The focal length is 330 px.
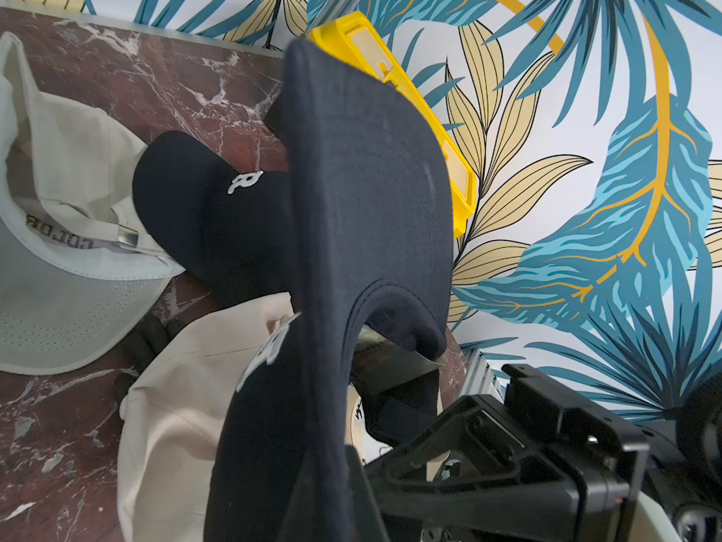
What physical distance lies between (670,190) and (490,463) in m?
0.602

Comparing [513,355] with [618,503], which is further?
[513,355]

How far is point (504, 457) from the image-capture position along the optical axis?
0.153 m

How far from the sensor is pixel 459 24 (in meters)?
0.604

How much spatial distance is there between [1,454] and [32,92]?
0.782 feet

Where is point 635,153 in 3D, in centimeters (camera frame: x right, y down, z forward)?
(42.0, -17.0, 55.5)

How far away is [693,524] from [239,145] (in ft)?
1.743

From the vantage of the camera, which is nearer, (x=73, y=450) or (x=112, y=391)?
(x=73, y=450)

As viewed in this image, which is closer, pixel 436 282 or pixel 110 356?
pixel 436 282

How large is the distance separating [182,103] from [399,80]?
329 millimetres

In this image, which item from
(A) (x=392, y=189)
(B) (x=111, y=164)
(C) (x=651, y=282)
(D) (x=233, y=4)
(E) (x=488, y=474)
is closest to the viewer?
(A) (x=392, y=189)

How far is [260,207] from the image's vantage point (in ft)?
1.103

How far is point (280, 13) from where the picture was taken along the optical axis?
1.997 feet

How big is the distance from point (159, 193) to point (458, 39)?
22.39 inches

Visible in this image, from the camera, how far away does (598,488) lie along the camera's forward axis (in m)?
0.129

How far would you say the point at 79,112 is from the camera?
28.0 cm

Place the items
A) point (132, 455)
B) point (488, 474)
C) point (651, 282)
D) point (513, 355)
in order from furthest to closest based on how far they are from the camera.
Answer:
point (513, 355) > point (651, 282) > point (132, 455) > point (488, 474)

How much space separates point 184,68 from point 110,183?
0.243 m

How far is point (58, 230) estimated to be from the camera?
24.5cm

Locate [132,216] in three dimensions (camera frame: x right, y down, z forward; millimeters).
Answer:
(-223, -50, 304)

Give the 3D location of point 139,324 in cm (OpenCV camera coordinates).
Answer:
(-20.1, 4.5, 28.4)

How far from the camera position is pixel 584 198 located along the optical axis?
604 mm

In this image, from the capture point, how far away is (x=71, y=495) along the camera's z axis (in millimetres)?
223
